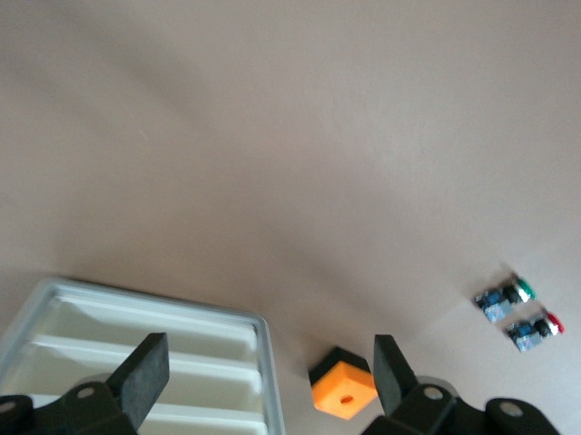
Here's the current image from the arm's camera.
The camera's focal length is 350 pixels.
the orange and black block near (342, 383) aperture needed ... 0.108 meters
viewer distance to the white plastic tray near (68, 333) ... 0.394 meters
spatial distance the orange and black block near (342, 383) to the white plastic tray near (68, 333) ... 0.372 meters
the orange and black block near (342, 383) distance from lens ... 0.525 meters
